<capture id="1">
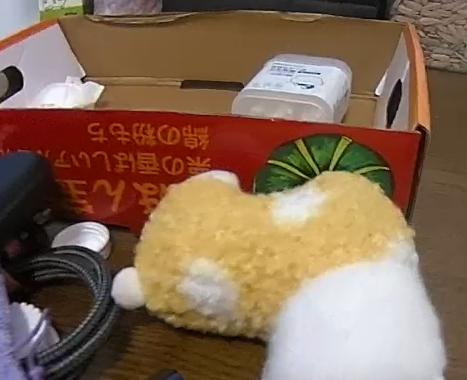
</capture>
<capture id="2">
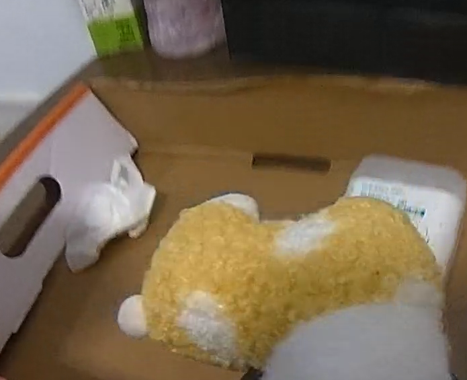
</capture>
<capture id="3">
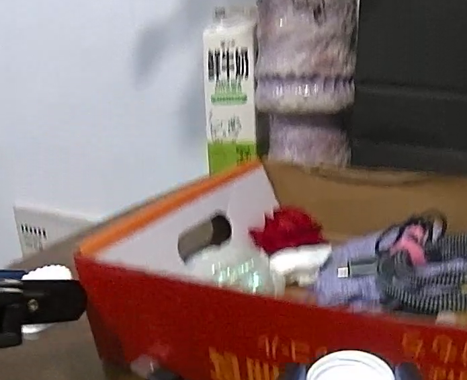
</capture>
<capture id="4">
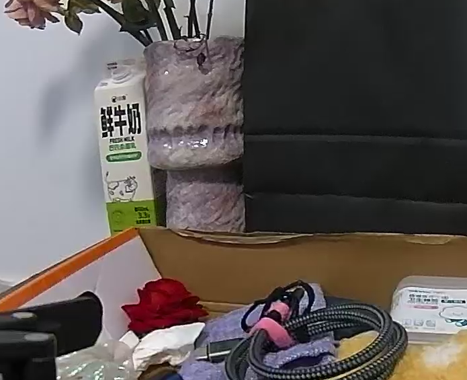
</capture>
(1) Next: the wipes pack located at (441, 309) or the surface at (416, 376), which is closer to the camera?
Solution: the surface at (416, 376)
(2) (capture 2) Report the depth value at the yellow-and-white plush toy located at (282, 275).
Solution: ~5.1 in
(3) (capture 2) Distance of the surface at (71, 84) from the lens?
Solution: ~22.8 in
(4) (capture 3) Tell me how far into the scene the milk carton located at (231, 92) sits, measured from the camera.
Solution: ~26.2 in
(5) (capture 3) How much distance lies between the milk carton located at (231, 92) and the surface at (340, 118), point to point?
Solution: ~6.1 in
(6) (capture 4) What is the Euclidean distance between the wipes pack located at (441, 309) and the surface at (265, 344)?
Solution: ~4.2 in
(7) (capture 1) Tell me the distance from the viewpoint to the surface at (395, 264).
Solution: ~5.9 in
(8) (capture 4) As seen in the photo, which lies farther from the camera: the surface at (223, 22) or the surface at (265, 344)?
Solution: the surface at (223, 22)
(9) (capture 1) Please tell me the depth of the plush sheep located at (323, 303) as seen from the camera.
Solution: ~5.5 in
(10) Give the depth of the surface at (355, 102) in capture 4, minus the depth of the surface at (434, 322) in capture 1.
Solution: 13.4 in
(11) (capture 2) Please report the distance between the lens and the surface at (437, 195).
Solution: ~9.5 in
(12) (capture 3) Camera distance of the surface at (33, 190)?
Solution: ~47.3 in
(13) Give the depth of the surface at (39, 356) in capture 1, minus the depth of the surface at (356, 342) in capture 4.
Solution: -3.0 in
